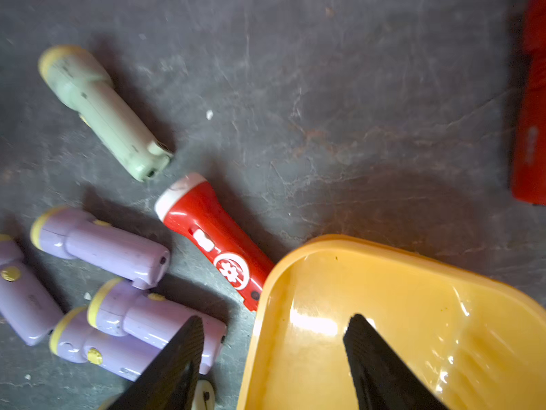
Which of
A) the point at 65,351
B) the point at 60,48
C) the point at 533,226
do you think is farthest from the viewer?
the point at 65,351

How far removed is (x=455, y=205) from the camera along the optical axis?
17.5 cm

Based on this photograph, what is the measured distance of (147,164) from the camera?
196mm

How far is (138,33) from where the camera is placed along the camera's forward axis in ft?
0.71

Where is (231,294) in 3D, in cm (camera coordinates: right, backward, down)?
(-4.0, -22.4, 8.0)

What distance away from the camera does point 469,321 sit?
6.88 inches

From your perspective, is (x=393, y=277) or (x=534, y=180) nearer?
(x=534, y=180)

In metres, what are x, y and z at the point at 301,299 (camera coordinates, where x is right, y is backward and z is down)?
(0.025, -0.204, 0.077)

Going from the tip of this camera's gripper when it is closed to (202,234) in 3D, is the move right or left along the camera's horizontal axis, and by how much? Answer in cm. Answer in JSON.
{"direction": "left", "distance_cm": 5.6}

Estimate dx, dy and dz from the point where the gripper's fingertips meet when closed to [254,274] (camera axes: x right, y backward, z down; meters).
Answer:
(-0.015, -0.088, 0.003)

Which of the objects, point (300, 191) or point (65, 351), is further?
point (65, 351)

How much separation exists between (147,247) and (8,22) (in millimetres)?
290

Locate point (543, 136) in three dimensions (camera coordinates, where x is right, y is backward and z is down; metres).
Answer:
(0.161, -0.136, -0.038)

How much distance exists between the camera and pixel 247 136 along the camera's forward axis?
0.20 metres

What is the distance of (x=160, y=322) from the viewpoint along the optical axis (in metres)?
0.20

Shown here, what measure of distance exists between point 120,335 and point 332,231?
8.40 inches

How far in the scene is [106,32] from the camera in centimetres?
22.5

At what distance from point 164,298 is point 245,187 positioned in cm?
13.1

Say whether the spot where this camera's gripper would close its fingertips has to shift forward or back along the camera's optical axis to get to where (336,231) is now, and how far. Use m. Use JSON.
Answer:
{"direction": "forward", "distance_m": 0.101}

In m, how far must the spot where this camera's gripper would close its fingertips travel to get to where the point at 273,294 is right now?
0.06

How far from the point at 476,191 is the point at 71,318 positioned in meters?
0.37

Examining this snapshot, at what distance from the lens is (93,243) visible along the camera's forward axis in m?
0.21

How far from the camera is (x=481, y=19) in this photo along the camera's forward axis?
159 mm

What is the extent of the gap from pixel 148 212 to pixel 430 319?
0.884ft

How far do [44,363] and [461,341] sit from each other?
0.46m

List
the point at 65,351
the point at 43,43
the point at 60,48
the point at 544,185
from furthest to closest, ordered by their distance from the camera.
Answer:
the point at 43,43 > the point at 65,351 > the point at 60,48 > the point at 544,185

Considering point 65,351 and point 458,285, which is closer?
point 458,285
